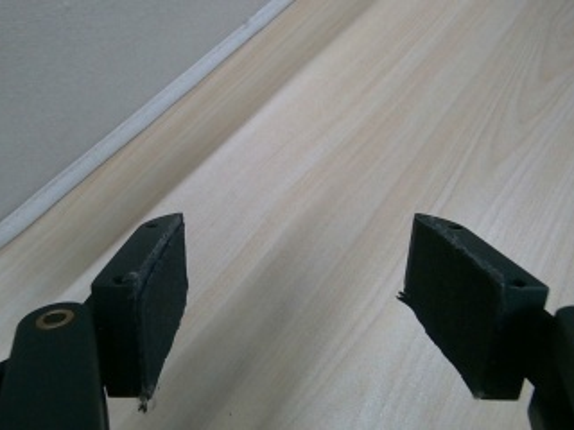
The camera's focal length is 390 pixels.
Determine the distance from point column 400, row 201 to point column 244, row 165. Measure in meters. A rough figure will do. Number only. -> 0.08
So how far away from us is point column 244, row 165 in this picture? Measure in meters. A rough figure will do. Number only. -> 0.20
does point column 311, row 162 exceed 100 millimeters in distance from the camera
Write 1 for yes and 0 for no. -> 1
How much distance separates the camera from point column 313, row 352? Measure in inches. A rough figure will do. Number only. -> 7
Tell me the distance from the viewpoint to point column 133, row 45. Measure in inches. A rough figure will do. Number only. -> 6
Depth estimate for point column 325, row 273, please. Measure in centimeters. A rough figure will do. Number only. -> 18
